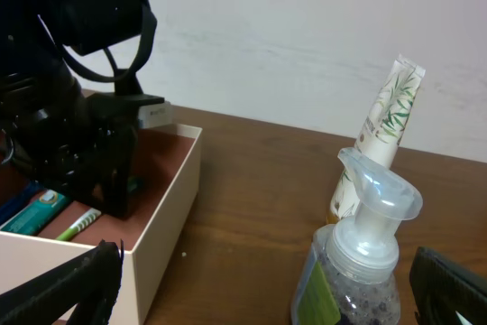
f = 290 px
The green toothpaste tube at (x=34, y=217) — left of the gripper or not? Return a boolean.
true

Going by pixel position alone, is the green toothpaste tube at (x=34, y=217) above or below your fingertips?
above

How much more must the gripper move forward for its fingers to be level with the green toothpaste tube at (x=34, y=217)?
16.1 centimetres

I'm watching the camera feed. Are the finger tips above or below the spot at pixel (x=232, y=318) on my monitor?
above

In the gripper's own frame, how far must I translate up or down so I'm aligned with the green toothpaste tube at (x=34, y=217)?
down by 9.6 centimetres

